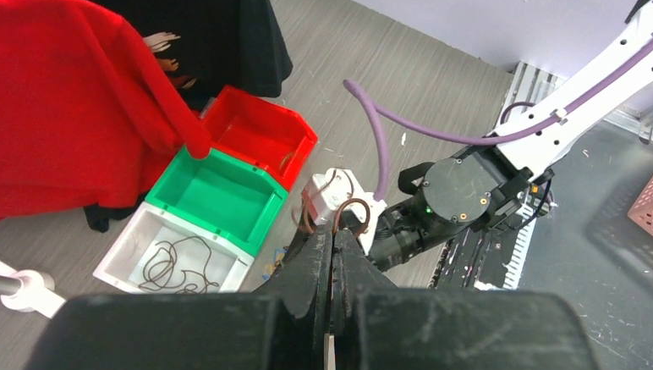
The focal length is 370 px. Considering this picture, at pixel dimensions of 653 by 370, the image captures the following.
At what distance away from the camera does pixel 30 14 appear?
27.8 cm

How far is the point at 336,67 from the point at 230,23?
34.1 centimetres

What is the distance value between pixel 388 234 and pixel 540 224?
1.490ft

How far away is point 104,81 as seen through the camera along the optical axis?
361mm

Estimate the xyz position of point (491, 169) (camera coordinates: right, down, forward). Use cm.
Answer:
(15.2, -1.4, 33.2)

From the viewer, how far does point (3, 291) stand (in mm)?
501

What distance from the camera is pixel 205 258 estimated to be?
598mm

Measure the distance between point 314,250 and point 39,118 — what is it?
372mm

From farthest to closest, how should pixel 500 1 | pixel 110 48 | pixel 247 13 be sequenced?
pixel 500 1, pixel 247 13, pixel 110 48

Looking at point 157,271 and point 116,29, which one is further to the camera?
point 157,271

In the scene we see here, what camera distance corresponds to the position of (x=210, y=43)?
1.674ft

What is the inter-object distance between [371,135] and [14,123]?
1.739ft

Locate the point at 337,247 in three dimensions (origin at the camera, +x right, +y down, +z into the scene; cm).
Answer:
(0.3, 2.0, 11.5)

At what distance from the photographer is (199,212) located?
0.628m

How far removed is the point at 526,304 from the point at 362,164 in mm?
658

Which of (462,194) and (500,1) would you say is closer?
(462,194)

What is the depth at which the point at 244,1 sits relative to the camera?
42.8cm

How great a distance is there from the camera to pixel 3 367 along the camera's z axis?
52.3 cm

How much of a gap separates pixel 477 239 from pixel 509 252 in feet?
0.197

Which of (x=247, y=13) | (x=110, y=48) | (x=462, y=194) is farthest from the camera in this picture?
(x=247, y=13)

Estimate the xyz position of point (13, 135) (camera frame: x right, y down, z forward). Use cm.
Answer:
(-30.1, -4.8, 35.6)

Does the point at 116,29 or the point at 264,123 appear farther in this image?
the point at 264,123

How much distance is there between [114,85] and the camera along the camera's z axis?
36.6cm
